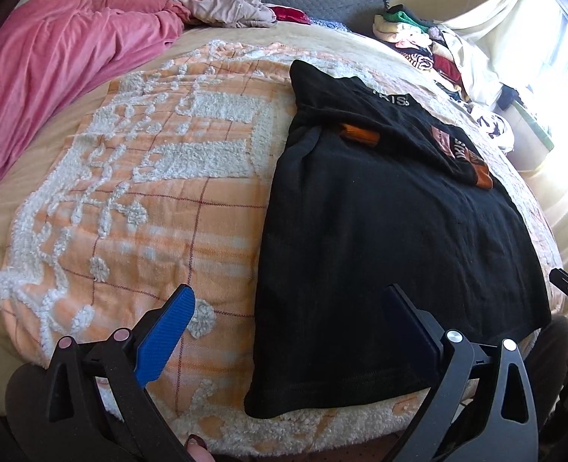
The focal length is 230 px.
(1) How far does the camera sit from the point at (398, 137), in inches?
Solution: Maybe 9.2 in.
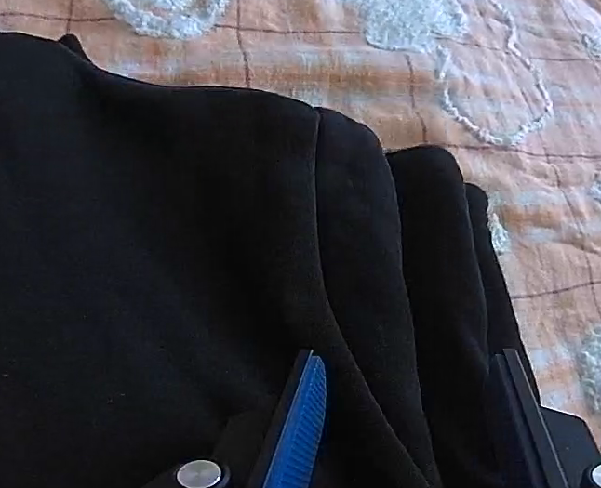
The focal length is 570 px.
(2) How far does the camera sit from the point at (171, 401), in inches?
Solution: Maybe 4.8 in.
